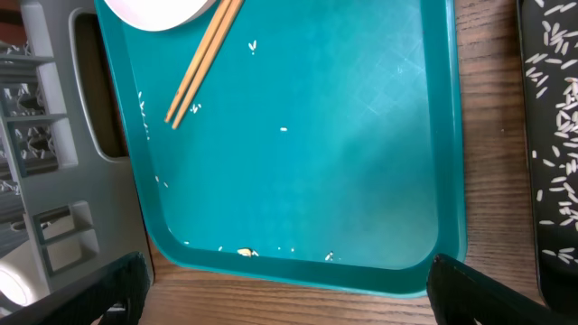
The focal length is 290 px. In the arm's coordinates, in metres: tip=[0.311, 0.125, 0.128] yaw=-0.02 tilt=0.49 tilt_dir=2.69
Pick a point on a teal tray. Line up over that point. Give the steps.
Teal tray: at (341, 186)
Where the gripper would land: (367, 172)
Error right in the image ≈ -0.019 m
Error up in the image ≈ -0.013 m
Image right, in the arm's axes = (cos(yaw), sin(yaw)) = (cos(-0.02), sin(-0.02)) = (1.000, -0.020)
Image up, in the arm's axes = (-sin(yaw), cos(yaw)) = (0.020, 1.000)
Move = error right * image right + error up * image up = -0.019 * (1.000, -0.020) + (-0.013) * (0.020, 1.000) = (-0.019, -0.013) m
Goal = tip + move = (0.311, 0.125) + (-0.019, -0.013) = (0.292, 0.112) m
Distance to move = sqrt((-0.019)^2 + (-0.013)^2) = 0.023 m
Lined up to begin with (within 0.02 m)? 0.023 >= 0.02, so no
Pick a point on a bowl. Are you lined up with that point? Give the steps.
Bowl: at (151, 14)
Where the gripper would land: (367, 172)
Error right in the image ≈ -0.196 m
Error up in the image ≈ 0.123 m
Image right, in the arm's axes = (cos(yaw), sin(yaw)) = (cos(-0.02), sin(-0.02)) = (1.000, -0.020)
Image up, in the arm's axes = (-sin(yaw), cos(yaw)) = (0.020, 1.000)
Move = error right * image right + error up * image up = -0.196 * (1.000, -0.020) + 0.123 * (0.020, 1.000) = (-0.194, 0.127) m
Goal = tip + move = (0.311, 0.125) + (-0.194, 0.127) = (0.117, 0.252) m
Distance to move = sqrt((-0.194)^2 + 0.127^2) = 0.232 m
Lined up (within 0.02 m)? 0.232 >= 0.02, so no
